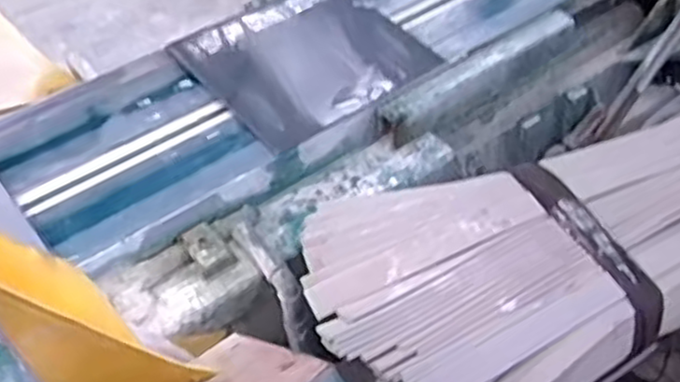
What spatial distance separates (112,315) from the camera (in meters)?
0.690

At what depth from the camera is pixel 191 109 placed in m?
1.063

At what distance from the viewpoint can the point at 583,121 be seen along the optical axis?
128.7 centimetres

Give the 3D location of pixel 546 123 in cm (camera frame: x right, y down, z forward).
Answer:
(37.0, -12.2, 126.1)

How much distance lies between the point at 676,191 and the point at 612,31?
466mm

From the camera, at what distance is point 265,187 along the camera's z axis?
0.982 meters

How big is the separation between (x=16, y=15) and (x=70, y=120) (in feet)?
6.047

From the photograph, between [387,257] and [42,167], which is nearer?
[387,257]

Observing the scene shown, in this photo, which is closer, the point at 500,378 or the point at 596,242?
the point at 500,378

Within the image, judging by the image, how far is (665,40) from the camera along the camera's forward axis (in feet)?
4.289

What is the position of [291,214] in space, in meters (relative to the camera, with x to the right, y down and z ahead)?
(-0.063, 0.033, 0.993)

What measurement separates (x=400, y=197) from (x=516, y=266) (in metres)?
0.175

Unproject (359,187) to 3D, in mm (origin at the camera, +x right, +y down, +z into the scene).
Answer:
(28, -5, 1015)

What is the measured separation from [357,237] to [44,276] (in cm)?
36.1

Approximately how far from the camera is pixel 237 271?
0.919 metres

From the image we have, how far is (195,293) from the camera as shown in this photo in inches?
35.53

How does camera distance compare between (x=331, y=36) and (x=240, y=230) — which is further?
(x=331, y=36)

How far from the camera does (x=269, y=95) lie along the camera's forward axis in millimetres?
1058

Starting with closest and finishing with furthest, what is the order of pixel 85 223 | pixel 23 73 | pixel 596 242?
pixel 596 242 → pixel 85 223 → pixel 23 73

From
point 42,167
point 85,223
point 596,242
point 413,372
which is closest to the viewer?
point 413,372

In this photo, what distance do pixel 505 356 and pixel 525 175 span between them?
0.877 ft

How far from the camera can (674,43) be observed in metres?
1.328

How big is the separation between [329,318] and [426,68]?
17.83 inches
